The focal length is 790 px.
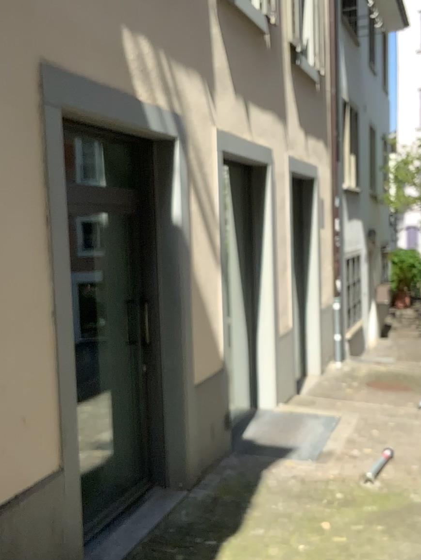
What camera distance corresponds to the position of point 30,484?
3.54 m

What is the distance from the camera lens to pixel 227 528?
4781 mm

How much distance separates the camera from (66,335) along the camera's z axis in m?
3.96

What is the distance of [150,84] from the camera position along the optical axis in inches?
196

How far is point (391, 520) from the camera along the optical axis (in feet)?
15.7

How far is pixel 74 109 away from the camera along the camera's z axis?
13.3ft

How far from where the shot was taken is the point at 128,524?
192 inches

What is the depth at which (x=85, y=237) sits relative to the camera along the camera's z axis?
4833mm

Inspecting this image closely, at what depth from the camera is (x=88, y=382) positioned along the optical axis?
16.1 ft
